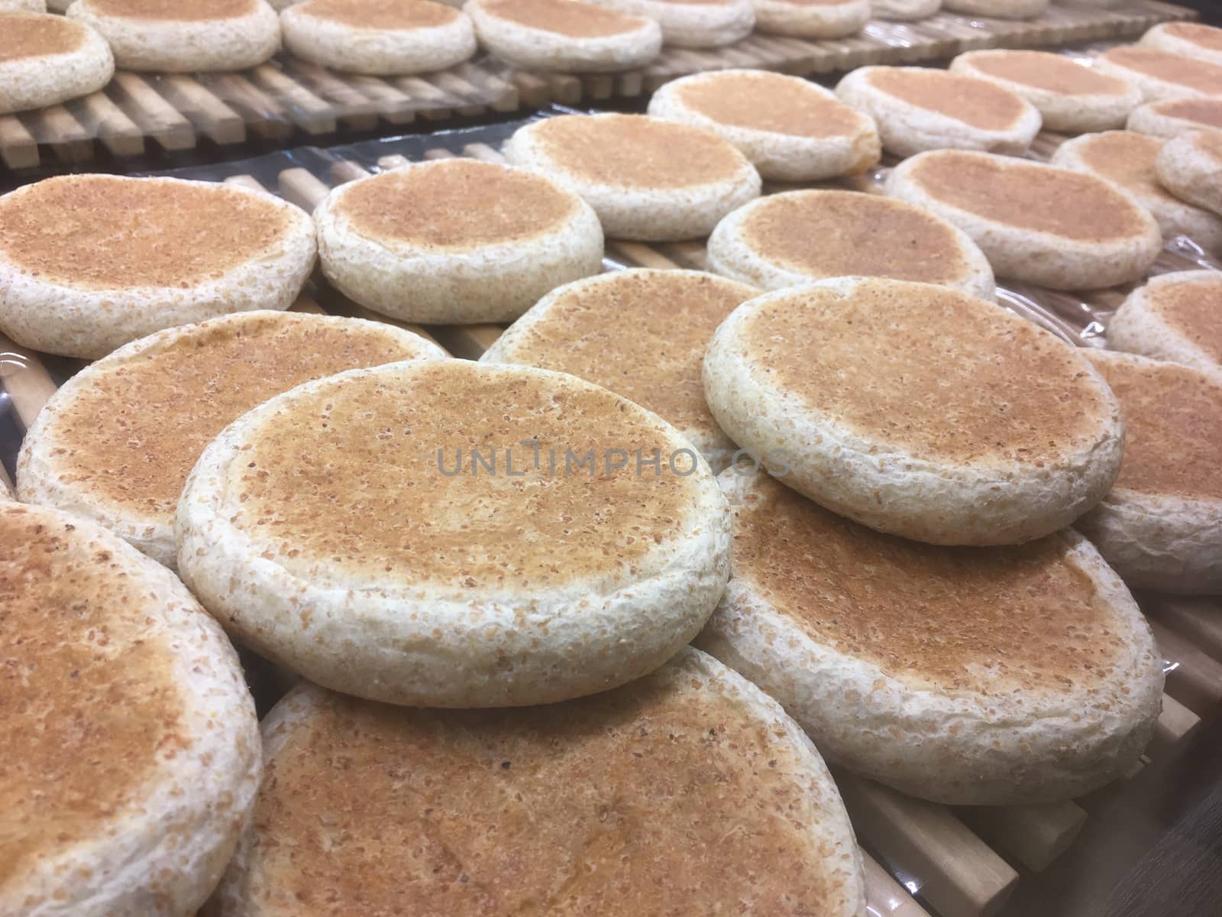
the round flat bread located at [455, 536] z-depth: 30cm.
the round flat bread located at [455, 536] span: 13cm.
